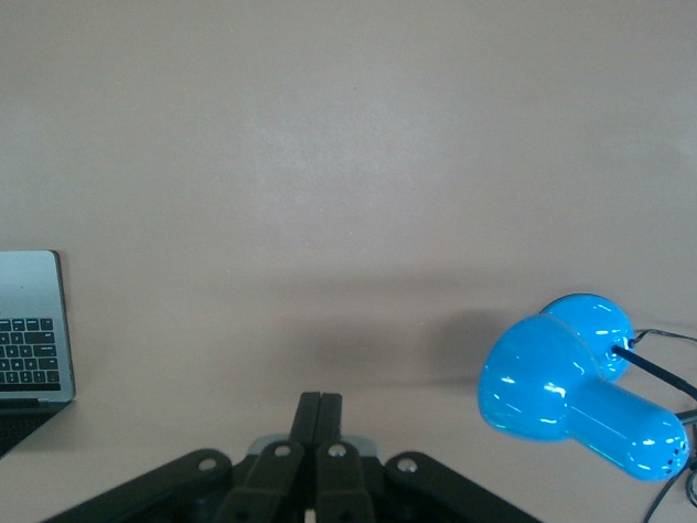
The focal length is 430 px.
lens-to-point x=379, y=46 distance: 21 inches.
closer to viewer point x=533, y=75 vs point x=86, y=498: Point x=533, y=75.
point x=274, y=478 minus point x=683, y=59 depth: -17 inches.
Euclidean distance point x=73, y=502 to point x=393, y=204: 25 inches.
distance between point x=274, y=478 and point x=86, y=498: 27 inches.
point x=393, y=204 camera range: 22 inches.
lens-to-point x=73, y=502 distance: 24 inches.
